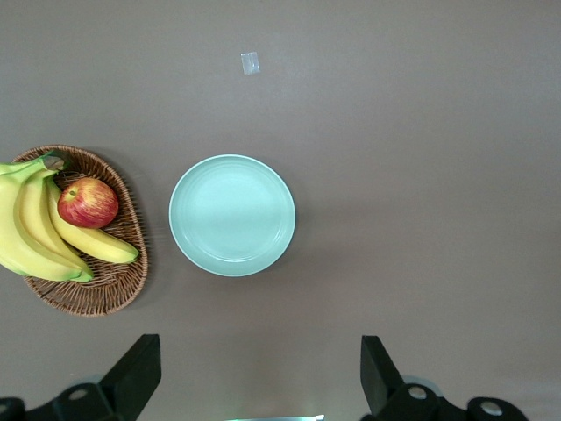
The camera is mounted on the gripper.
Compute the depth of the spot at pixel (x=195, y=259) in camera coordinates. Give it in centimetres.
55.4 centimetres.

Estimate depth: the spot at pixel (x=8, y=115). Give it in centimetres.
51.8 centimetres.

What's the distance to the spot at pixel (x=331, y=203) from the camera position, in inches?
22.0 inches.

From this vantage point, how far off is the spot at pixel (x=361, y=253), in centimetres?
57.7 centimetres.

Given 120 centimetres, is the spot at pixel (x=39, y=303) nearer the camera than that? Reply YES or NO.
YES.

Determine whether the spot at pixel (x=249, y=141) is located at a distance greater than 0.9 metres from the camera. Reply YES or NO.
NO.

